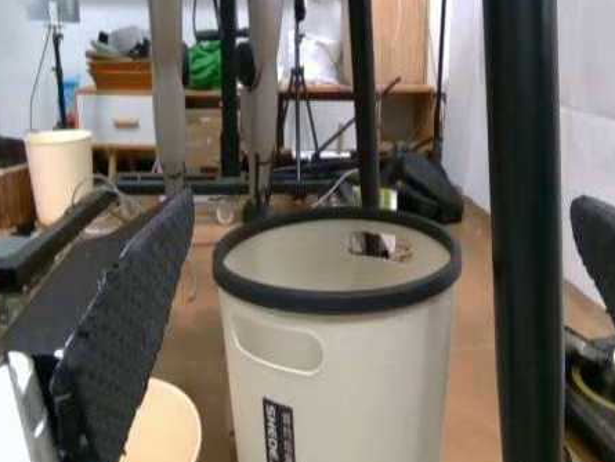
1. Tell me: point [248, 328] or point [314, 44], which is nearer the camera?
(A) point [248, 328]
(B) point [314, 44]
(A)
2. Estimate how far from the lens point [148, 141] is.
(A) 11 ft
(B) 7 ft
(B)
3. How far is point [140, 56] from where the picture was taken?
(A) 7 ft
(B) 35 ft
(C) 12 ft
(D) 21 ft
(A)
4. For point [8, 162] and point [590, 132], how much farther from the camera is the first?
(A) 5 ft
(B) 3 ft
(B)
